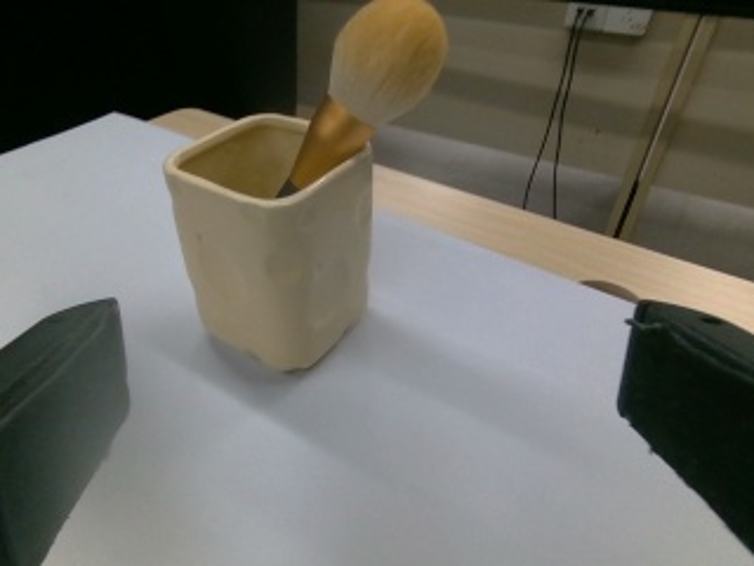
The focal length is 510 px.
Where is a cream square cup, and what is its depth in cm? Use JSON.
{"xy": [274, 251], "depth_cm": 22.3}
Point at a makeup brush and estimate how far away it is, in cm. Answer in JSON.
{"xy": [392, 41], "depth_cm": 20.4}
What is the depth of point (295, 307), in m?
0.245
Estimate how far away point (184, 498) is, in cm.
22.5
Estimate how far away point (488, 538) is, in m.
0.207
